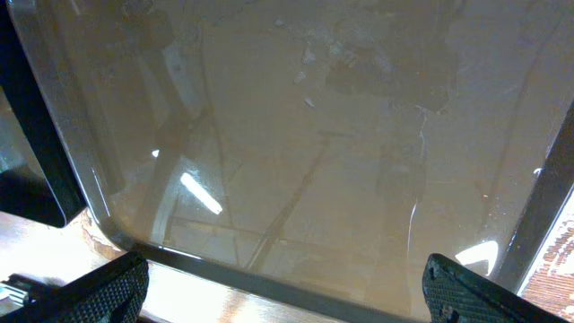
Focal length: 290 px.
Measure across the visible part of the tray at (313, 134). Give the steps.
Actual size ≈ 39.9 cm
Edges: (73, 160), (543, 160)
Size in the image = 543 - 73 = 470 px
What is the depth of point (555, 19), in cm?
14.2
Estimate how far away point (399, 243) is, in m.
0.23
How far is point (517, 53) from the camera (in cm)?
15.2
